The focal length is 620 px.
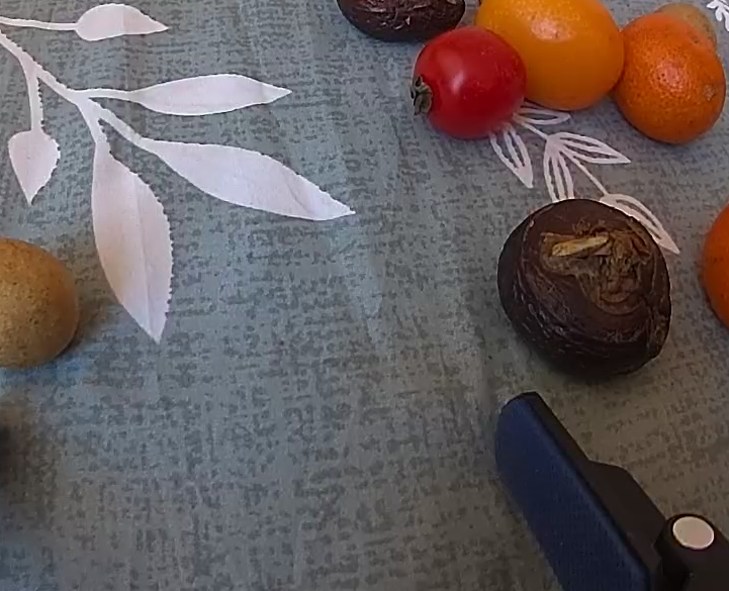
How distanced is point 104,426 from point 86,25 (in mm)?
126

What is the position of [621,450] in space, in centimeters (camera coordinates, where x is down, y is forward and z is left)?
(3.4, 12.5, -5.6)

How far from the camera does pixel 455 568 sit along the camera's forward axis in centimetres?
10.6

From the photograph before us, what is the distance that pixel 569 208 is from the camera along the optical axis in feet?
0.43

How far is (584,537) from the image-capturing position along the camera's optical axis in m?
0.08

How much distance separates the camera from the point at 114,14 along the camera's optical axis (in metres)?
0.17

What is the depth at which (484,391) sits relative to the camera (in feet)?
0.42

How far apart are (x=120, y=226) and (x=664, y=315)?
123mm

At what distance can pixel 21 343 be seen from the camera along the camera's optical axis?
101mm

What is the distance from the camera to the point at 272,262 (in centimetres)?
13.5

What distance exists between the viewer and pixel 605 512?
0.268 ft

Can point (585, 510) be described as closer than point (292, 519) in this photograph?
Yes

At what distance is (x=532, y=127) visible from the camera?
0.556 feet

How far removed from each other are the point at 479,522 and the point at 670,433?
0.05 meters

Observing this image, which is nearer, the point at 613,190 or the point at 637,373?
the point at 637,373

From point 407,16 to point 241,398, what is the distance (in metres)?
0.12

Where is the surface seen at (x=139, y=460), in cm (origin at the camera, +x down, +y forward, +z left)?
(3.1, 10.7, 4.0)

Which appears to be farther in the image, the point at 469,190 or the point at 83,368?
the point at 469,190

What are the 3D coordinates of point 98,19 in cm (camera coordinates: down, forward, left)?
(-8.5, 16.6, 8.0)

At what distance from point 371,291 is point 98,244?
61 mm

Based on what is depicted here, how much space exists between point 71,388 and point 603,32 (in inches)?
6.33

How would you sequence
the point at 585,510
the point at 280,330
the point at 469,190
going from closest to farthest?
the point at 585,510, the point at 280,330, the point at 469,190

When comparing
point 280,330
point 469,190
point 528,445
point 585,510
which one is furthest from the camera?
point 469,190
